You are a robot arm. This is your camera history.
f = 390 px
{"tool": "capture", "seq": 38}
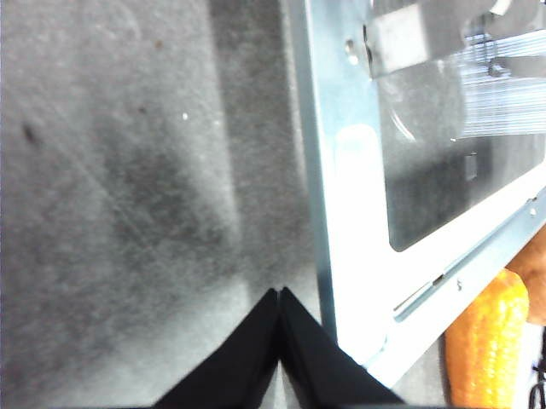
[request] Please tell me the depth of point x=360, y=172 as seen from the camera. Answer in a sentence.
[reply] I'd say 11.0 cm.
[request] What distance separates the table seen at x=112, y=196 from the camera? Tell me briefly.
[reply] Roughly 10.4 cm.
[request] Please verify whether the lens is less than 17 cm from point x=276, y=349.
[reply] Yes
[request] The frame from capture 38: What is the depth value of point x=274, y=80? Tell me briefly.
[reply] 14.2 cm, roughly.
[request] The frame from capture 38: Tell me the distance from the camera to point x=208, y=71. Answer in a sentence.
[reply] It's 12.2 cm away.
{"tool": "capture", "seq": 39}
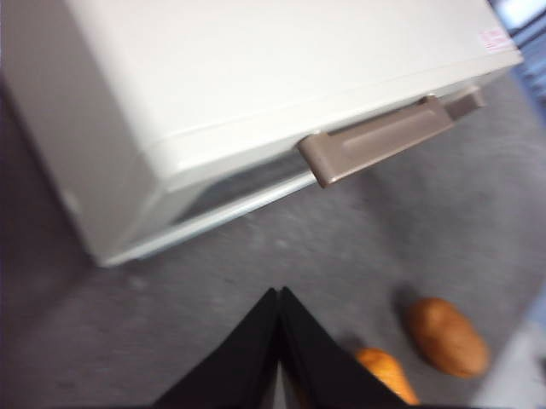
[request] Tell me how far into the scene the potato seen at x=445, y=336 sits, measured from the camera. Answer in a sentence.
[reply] It's roughly 40.1 cm from the lens.
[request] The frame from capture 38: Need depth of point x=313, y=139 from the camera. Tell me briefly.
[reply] Approximately 9.9 cm.
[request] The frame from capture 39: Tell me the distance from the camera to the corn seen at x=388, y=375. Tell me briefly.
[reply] About 35.4 cm.
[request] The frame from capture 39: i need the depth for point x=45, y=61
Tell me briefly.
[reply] 19.0 cm, roughly.
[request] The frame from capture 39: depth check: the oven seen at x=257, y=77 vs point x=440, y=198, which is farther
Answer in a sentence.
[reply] Point x=440, y=198, it's more distant.
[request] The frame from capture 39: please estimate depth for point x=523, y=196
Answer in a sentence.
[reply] Its depth is about 68.3 cm.
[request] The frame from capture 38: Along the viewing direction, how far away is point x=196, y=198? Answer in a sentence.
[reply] It's 12.2 cm away.
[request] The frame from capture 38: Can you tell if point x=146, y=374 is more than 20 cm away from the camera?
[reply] No
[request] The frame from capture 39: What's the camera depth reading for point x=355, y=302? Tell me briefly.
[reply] 41.9 cm or so.
